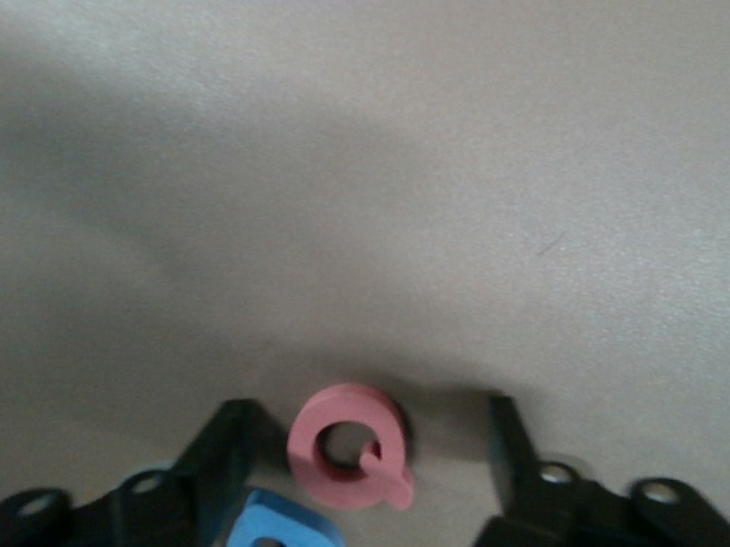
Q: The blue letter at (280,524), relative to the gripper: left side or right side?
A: Hmm, left.
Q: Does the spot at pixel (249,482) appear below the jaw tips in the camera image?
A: Yes.
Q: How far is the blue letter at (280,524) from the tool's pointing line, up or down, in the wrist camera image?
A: Target offset 2.1 cm down.
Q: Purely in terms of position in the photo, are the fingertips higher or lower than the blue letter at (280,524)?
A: The fingertips are higher in the photo.
